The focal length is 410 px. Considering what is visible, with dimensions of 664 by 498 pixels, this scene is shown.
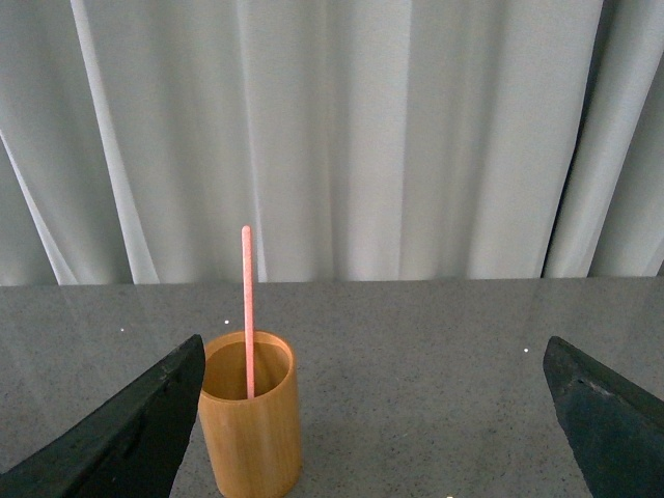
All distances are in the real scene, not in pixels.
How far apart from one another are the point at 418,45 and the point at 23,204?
0.602m

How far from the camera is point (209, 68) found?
534 millimetres

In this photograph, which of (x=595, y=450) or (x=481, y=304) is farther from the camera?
(x=481, y=304)

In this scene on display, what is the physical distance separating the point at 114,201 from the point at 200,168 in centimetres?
15.1

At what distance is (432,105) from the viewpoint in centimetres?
52.5

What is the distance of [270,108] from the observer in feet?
1.695

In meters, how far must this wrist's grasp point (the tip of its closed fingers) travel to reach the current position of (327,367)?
0.408

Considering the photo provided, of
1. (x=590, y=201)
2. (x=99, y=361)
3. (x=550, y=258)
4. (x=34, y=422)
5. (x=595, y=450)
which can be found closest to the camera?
(x=595, y=450)

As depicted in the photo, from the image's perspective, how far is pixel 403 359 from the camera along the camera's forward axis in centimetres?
50.2

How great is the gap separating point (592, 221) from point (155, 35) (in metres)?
0.639

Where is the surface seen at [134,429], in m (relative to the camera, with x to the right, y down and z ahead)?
(-0.034, 0.030, 0.070)

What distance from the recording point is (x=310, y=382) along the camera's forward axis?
47.2 centimetres

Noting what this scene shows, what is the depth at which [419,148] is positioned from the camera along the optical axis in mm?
551

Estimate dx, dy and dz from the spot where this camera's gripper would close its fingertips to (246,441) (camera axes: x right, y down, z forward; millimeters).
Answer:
(-71, 115, 201)

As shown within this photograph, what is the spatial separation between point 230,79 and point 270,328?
13.08 inches

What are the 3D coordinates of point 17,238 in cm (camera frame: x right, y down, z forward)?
(-48.8, -2.5, 63.3)

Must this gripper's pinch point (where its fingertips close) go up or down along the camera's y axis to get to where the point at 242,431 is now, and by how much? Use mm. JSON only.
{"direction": "down", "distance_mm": 105}

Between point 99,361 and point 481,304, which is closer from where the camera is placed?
point 99,361

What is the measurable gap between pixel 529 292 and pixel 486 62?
0.333 metres

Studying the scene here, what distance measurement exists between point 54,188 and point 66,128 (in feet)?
0.278

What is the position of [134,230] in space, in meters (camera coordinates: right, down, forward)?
(-0.289, -0.034, 0.600)

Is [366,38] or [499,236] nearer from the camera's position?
[366,38]

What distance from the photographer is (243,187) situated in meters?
0.611

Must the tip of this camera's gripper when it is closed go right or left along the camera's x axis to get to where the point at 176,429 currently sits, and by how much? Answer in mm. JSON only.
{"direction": "left", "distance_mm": 40}

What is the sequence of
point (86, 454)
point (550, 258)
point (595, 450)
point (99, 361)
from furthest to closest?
point (550, 258)
point (99, 361)
point (595, 450)
point (86, 454)

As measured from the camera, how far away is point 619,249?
2.099ft

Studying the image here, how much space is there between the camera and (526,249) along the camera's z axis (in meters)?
0.630
